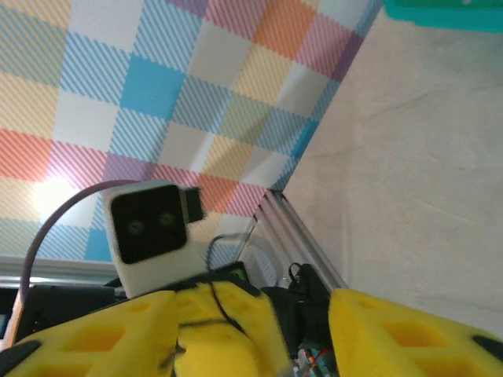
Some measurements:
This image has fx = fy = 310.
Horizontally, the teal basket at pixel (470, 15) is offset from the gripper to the right.
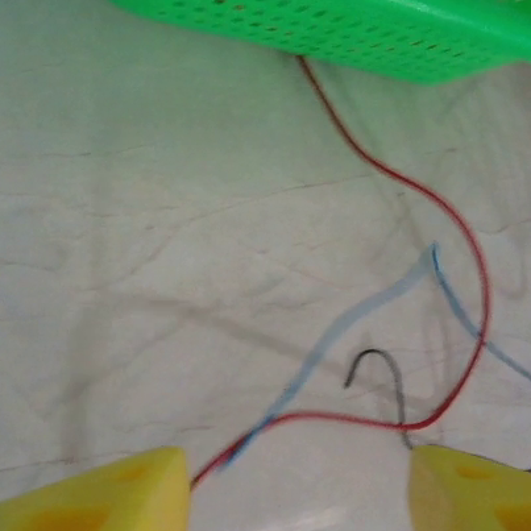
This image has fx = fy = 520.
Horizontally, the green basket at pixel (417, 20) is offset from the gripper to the right.
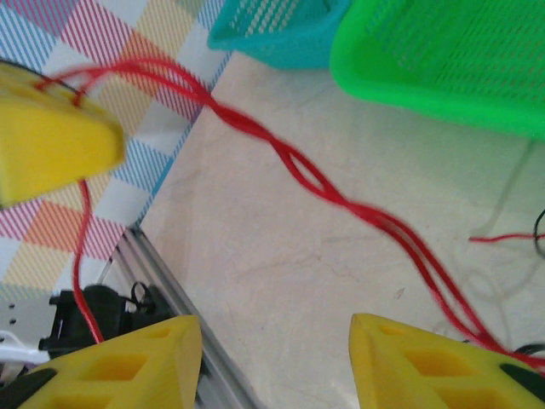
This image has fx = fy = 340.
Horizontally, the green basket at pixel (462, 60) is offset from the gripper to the right.
